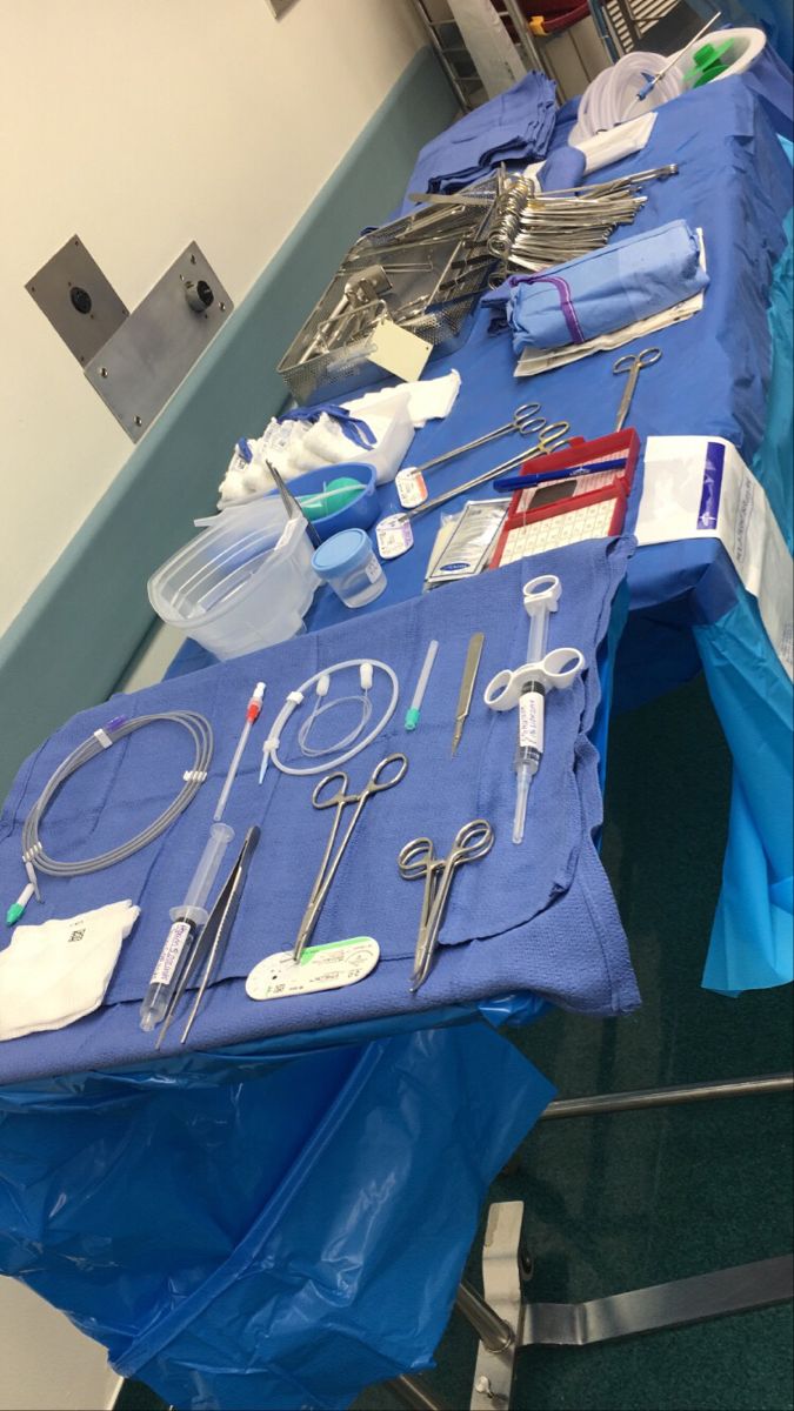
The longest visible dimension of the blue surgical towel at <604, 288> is 0.22 meters.
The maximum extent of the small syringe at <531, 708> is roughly 0.19 meters.
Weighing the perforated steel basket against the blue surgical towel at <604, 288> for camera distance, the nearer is the blue surgical towel.
